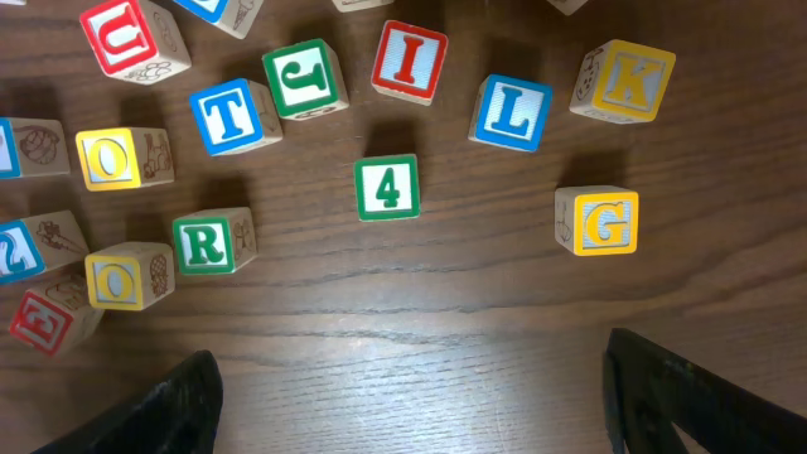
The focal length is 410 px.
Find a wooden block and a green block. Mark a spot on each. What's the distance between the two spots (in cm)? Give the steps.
Wooden block: at (626, 69), depth ≈ 18.0 cm
Green block: at (387, 187), depth ≈ 19.8 cm
Gap across the image ≈ 11.8 cm
Depth gap = 19.8 - 18.0 = 1.8 cm
Straight-line distance = sqrt(gap across the image^2 + depth gap^2) = sqrt(11.8^2 + 1.8^2) = 11.9 cm
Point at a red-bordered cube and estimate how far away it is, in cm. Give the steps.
Position in the image: (410, 57)
Opposite edges: (399, 98), (418, 28)
Size in the image = sqrt((418 - 399)^2 + (98 - 28)^2) = 73 px
Physical size ≈ 3.1 cm
Depth = focal length * physical size / size in the image = 410 * 3.1 / 73 = 17.4 cm
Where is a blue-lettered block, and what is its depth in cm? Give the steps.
Position in the image: (511, 111)
Opposite edges: (477, 104), (545, 121)
Size in the image = sqrt((545 - 477)^2 + (121 - 104)^2) = 70 px
Physical size ≈ 3.2 cm
Depth = focal length * physical size / size in the image = 410 * 3.2 / 70 = 18.7 cm
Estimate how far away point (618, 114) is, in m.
0.186
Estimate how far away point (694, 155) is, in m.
0.216
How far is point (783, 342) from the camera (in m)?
0.233
